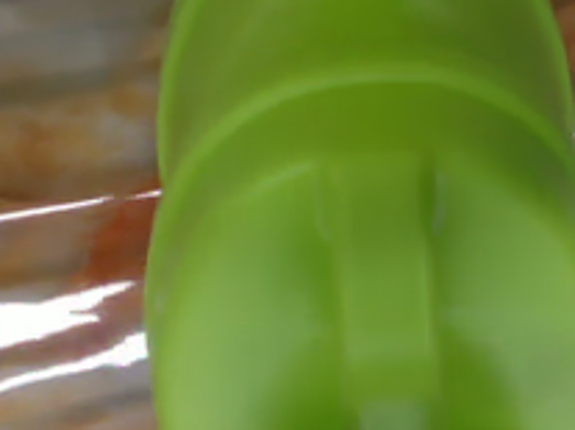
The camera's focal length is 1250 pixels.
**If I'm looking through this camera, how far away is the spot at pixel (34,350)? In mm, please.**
513 millimetres

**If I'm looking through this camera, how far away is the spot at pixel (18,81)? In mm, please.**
431 millimetres

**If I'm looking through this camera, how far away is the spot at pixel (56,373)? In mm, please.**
524 millimetres

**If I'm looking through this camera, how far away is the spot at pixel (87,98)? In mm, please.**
441 millimetres

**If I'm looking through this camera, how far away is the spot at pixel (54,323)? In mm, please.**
506 millimetres

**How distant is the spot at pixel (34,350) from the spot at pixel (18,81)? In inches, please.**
5.1 inches

